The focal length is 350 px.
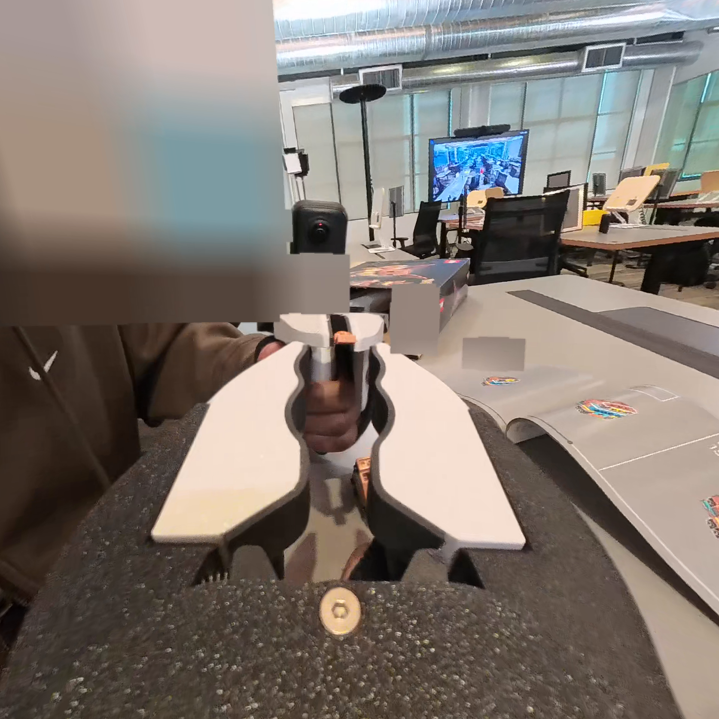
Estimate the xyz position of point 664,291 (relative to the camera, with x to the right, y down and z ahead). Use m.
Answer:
(2.847, -0.616, 3.468)

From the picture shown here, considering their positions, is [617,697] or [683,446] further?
[683,446]

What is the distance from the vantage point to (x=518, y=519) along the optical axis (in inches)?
2.69

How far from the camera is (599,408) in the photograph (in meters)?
0.275

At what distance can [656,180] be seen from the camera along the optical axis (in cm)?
240.2

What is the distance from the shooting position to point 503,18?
168.37 inches

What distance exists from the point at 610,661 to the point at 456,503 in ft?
0.096

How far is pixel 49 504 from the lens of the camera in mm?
226

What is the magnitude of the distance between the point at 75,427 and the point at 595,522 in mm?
373

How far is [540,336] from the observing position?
1.689 ft

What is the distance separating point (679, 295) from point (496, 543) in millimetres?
4379

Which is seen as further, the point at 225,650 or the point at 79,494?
the point at 79,494

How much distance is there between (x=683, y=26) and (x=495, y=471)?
7.290 metres

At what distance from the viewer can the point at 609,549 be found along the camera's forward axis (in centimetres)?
21.1

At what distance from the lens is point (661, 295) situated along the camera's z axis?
3.356m

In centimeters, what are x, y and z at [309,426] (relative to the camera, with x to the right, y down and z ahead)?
(-3.9, 5.0, 25.1)

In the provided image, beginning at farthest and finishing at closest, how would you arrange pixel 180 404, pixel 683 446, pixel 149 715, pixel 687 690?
pixel 180 404
pixel 683 446
pixel 687 690
pixel 149 715

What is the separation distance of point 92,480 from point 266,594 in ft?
0.978

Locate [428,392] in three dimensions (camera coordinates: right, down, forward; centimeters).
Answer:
(2.0, 1.0, 10.3)

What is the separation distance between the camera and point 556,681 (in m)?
0.044

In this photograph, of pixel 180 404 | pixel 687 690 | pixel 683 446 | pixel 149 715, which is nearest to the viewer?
pixel 149 715

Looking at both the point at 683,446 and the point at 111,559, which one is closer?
the point at 111,559

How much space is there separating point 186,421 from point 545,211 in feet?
8.080
